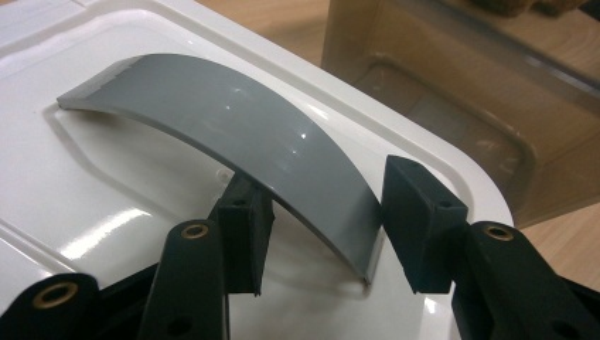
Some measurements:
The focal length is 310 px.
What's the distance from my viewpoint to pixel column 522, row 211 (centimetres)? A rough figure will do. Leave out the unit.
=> 25
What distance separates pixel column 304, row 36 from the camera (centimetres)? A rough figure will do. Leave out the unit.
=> 33
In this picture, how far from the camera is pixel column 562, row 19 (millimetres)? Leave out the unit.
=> 462
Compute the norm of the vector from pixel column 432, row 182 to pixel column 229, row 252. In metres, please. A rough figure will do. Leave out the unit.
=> 0.06
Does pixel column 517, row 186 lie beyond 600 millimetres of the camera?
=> No.
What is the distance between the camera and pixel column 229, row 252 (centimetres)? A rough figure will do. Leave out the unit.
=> 7
